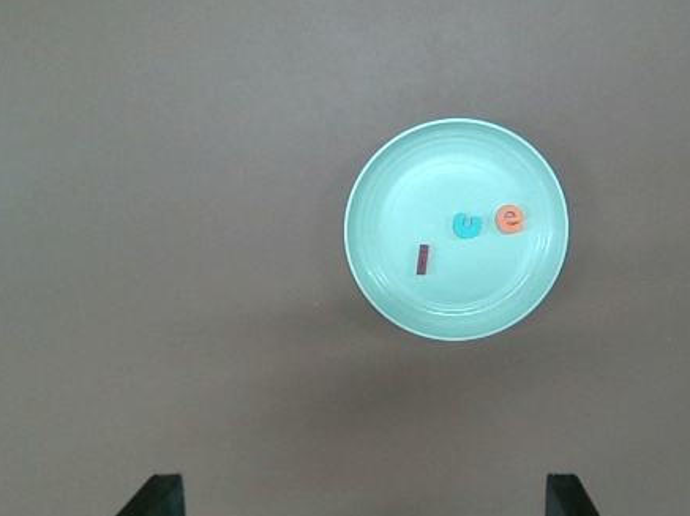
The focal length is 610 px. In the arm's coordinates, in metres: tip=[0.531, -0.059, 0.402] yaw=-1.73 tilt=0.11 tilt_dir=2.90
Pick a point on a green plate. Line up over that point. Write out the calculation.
Green plate: at (444, 174)
Going straight down, the gripper lands at: (398, 239)
Gap right in the image ≈ 0.042 m
Gap up in the image ≈ 0.057 m
Image right, in the arm's axes = (cos(yaw), sin(yaw)) = (cos(-1.73), sin(-1.73)) = (-0.159, -0.987)
Image up, in the arm's axes = (-sin(yaw), cos(yaw)) = (0.987, -0.159)
Move = gap right · image right + gap up · image up = 0.042 · (-0.159, -0.987) + 0.057 · (0.987, -0.159) = (0.050, -0.051) m
Goal = tip + move = (0.531, -0.059) + (0.050, -0.051) = (0.581, -0.110) m
Length of the move = √(0.050² + (-0.051)²) = 0.071 m
Lined up before the move (within 0.02 m)? 0.071 ≥ 0.02, so no
